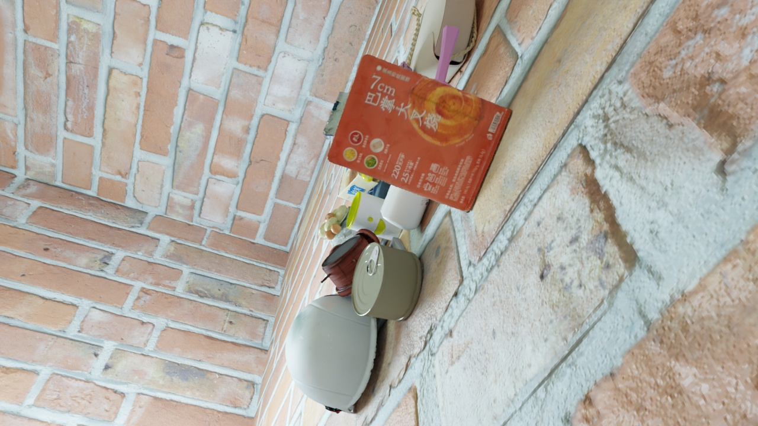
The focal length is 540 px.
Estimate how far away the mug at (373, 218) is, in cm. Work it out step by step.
Opposite edges: (347, 215), (401, 231)
True span: about 12.0 cm
Span in pixels = sqrt((401 - 347)^2 + (231 - 215)^2) = 56 px
Distance from the camera = focal length * true span / span in pixels = 540 * 12.0 / 56 = 115.7 cm
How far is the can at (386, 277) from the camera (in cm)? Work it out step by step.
Opposite edges: (386, 246), (386, 320)
True span: about 12.8 cm
Span in pixels = 320 - 246 = 74 px
Distance from the camera = focal length * true span / span in pixels = 540 * 12.8 / 74 = 93.4 cm
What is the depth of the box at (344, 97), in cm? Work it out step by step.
Opposite edges: (323, 130), (405, 62)
True span: about 20.7 cm
Span in pixels = sqrt((405 - 323)^2 + (130 - 62)^2) = 107 px
Distance from the camera = focal length * true span / span in pixels = 540 * 20.7 / 107 = 104.5 cm
